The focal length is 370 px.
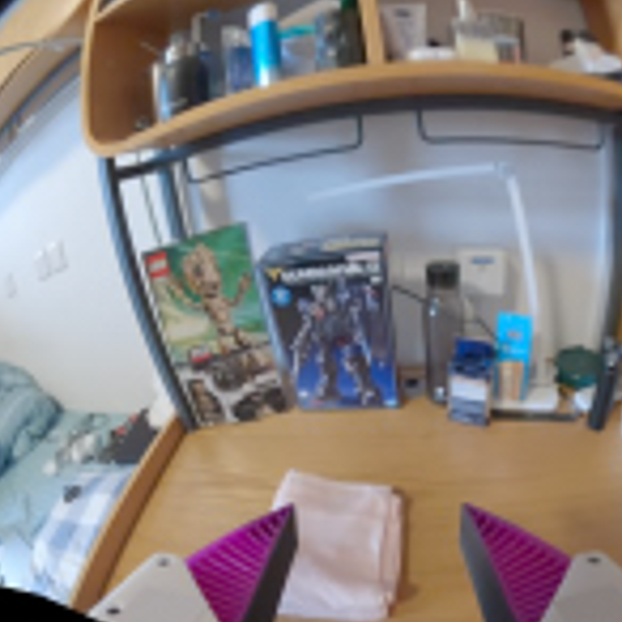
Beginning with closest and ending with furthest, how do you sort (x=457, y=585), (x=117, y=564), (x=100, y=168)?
(x=457, y=585) → (x=117, y=564) → (x=100, y=168)

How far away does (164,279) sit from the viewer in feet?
2.05

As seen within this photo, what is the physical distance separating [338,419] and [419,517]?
263 mm

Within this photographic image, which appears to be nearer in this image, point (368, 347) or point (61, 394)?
point (368, 347)

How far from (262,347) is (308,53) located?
493 millimetres

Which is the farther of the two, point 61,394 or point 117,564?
point 61,394

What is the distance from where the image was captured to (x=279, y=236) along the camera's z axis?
0.76m

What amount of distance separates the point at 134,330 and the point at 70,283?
282 mm

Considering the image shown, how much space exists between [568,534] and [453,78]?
592mm

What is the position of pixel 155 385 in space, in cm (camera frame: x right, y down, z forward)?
(-43.7, 18.8, 95.5)

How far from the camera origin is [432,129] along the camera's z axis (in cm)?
59.0

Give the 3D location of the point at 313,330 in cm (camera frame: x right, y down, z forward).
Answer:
(0.3, 3.1, 61.5)

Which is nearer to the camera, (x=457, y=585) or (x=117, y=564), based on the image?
(x=457, y=585)

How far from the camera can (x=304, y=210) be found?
28.43 inches

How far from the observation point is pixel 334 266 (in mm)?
555

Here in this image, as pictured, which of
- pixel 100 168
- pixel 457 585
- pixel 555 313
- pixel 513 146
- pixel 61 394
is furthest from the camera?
pixel 61 394

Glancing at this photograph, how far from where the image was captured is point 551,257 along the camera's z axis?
2.052 ft

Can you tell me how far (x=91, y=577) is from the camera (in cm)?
38.1

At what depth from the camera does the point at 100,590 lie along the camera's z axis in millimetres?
382

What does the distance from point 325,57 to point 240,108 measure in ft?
0.40

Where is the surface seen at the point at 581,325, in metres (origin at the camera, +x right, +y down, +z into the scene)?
(0.583, 0.013, 0.659)

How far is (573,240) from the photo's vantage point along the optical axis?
0.60 metres

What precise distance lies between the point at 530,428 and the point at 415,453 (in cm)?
20.9
